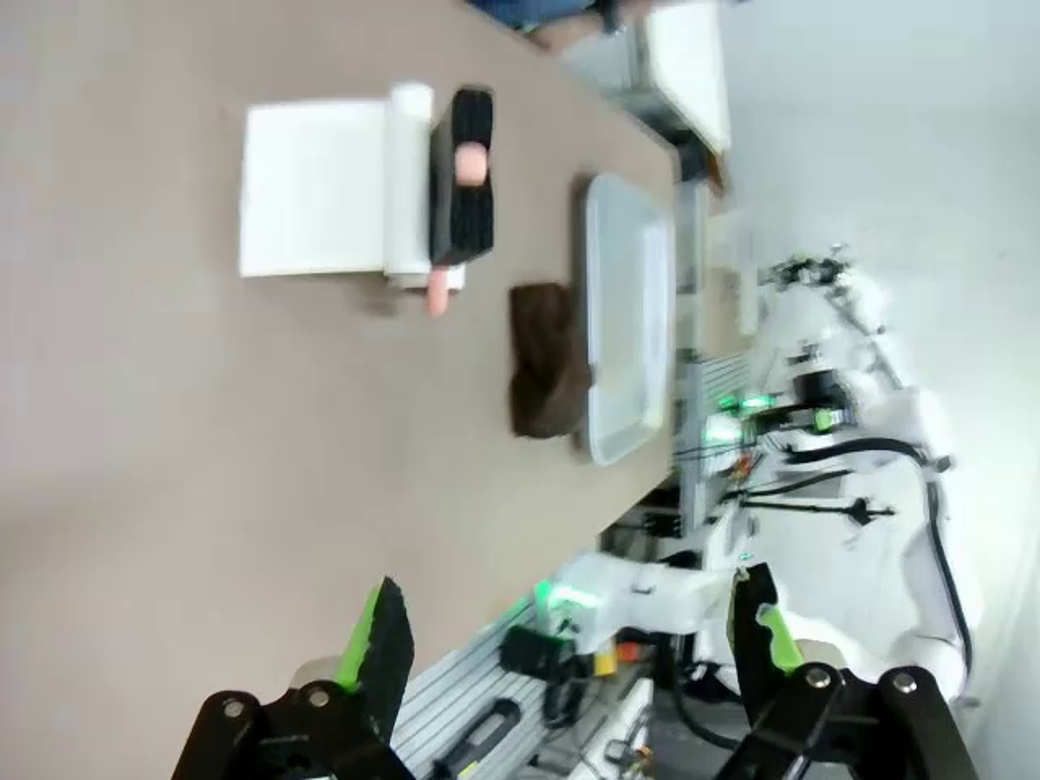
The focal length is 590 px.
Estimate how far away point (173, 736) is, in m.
0.271
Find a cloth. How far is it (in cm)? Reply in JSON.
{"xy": [548, 361], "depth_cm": 58.0}
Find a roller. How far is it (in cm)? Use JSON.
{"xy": [460, 176], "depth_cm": 26.4}
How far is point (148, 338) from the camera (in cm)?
26.9
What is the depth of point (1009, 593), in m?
2.692
